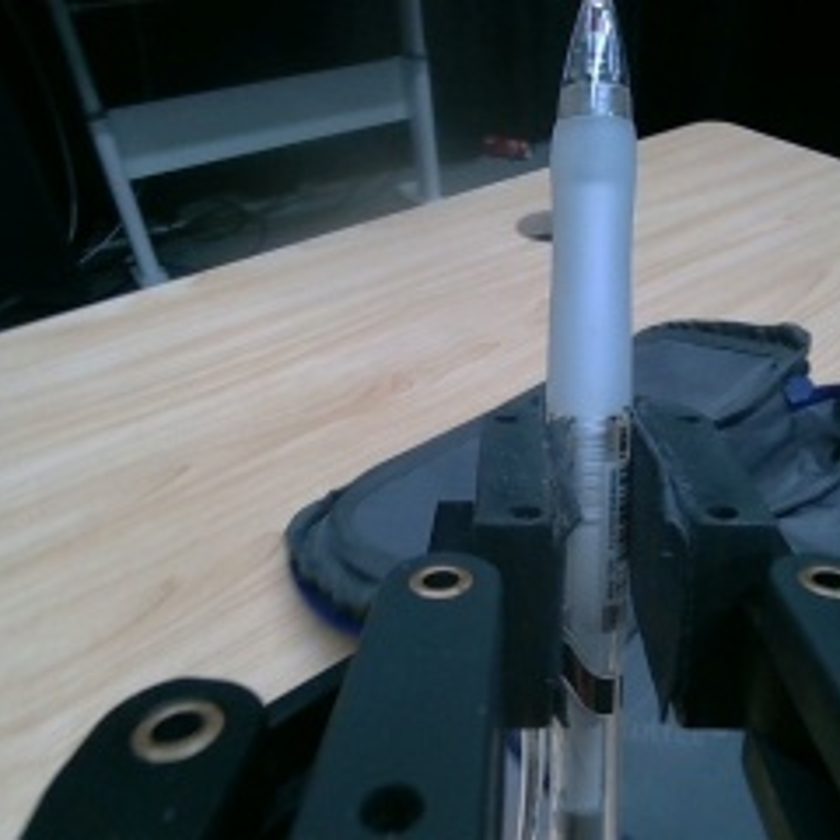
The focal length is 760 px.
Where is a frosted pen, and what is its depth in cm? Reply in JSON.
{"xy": [593, 145], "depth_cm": 12.0}
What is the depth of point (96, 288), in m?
1.59
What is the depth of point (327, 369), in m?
0.39
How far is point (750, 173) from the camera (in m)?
0.58
